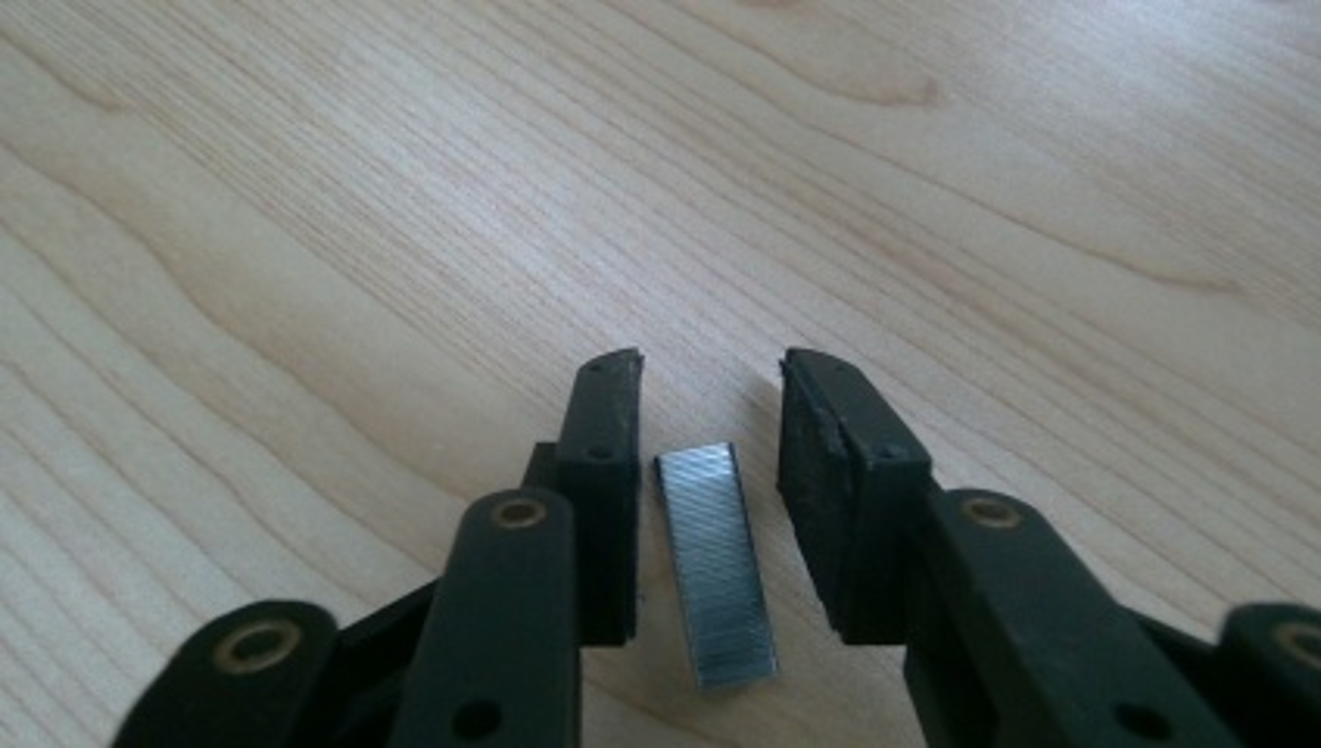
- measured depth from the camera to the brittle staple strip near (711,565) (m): 0.104
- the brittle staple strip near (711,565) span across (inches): 0.5
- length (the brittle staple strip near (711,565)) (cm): 3.5
